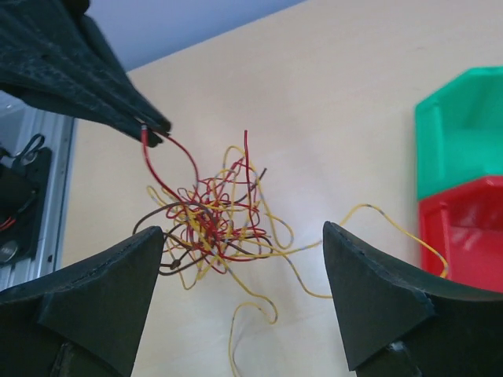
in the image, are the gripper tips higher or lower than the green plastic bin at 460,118 lower
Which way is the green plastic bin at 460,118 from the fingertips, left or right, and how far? right: 22.8 cm
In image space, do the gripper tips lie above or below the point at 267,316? above
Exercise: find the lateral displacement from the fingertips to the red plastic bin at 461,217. right: 19.3 cm
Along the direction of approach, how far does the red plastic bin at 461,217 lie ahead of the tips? about 7.6 cm
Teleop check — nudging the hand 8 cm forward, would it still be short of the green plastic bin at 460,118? yes
